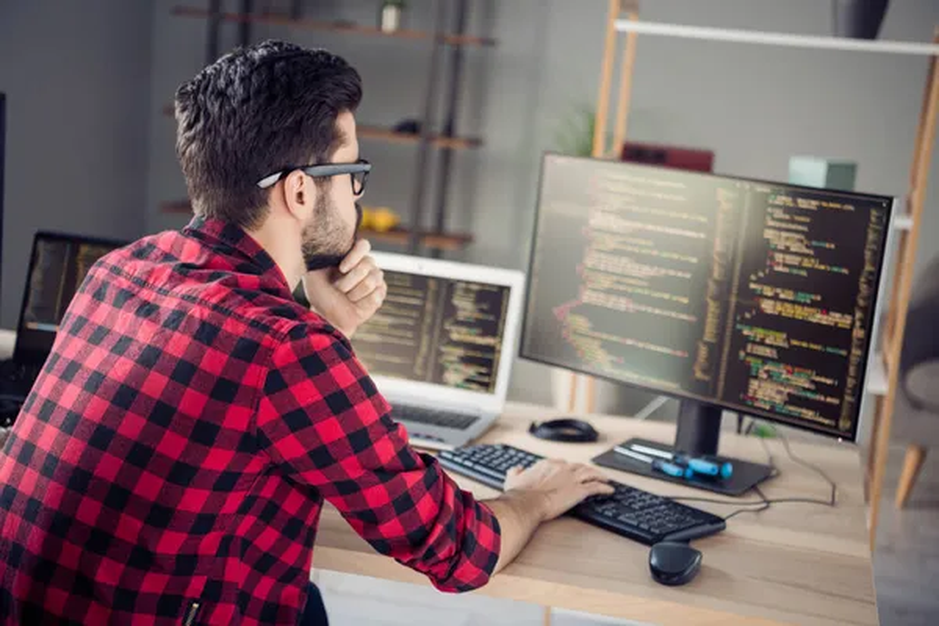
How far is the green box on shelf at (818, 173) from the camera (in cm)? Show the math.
Endpoints: (787, 169), (856, 176)
Real size ≈ 17.4 cm
Apparent size = sqrt((856 - 787)^2 + (176 - 169)^2) = 69 px
Focal length ≈ 1100 px
Depth = focal length * real size / apparent size = 1100 * 17.4 / 69 = 277.4 cm
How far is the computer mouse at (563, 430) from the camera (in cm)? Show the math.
Endpoints: (528, 429), (598, 433)
Real size ≈ 12.4 cm
Apparent size = sqrt((598 - 528)^2 + (433 - 429)^2) = 70 px
Depth = focal length * real size / apparent size = 1100 * 12.4 / 70 = 194.9 cm
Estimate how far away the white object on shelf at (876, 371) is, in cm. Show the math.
Endpoints: (878, 352), (875, 395)
Real size ≈ 12.4 cm
Apparent size = sqrt((878 - 875)^2 + (395 - 352)^2) = 43 px
Depth = focal length * real size / apparent size = 1100 * 12.4 / 43 = 317.2 cm
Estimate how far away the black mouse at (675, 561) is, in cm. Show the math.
Endpoints: (648, 563), (701, 563)
Real size ≈ 6.7 cm
Apparent size = 701 - 648 = 53 px
Depth = focal length * real size / apparent size = 1100 * 6.7 / 53 = 139.1 cm
